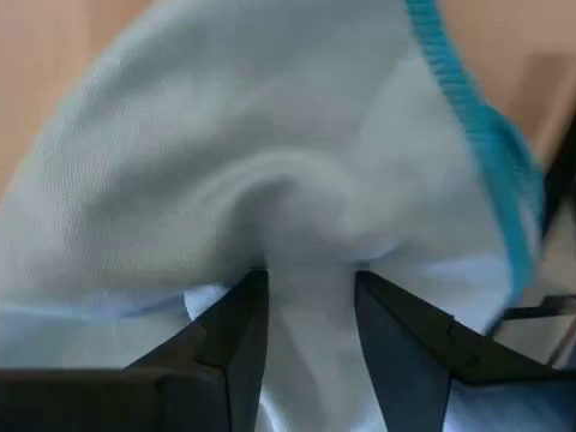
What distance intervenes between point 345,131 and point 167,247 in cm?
5.4

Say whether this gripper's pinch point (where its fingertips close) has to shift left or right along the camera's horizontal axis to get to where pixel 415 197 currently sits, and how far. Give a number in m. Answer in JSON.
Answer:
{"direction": "right", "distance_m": 0.028}

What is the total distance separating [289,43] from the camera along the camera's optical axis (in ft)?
0.300

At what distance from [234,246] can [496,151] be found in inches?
3.01

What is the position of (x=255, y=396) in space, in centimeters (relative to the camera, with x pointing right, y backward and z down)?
(-0.7, -8.4, 3.9)

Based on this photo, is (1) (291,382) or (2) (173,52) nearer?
(2) (173,52)

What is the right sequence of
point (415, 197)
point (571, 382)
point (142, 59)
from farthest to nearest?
1. point (415, 197)
2. point (142, 59)
3. point (571, 382)

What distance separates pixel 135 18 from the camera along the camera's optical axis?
90 millimetres

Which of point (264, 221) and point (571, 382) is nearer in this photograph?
point (571, 382)

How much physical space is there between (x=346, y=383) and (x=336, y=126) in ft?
0.266

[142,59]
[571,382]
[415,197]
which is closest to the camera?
[571,382]

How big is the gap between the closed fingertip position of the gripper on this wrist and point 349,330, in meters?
0.021

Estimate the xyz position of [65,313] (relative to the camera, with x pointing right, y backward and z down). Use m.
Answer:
(-0.056, -0.095, 0.025)

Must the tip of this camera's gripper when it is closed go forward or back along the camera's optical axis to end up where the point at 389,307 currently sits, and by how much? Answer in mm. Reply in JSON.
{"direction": "back", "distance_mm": 28}

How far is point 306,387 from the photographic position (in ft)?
0.400

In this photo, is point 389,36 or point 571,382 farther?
point 389,36

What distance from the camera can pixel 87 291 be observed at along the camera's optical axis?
9.2 cm

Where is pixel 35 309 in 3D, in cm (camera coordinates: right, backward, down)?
(-6.2, -9.2, 2.3)

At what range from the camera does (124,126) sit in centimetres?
8.6

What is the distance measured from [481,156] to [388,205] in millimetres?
30

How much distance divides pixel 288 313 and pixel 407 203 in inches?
1.80

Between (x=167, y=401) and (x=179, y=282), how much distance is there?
0.207 ft

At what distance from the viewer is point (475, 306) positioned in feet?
0.411

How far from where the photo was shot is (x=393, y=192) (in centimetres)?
10.5

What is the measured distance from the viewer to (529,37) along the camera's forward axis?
0.411ft

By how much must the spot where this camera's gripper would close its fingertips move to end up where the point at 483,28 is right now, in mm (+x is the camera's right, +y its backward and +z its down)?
(52, -9, -77)

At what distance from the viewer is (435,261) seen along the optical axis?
115mm
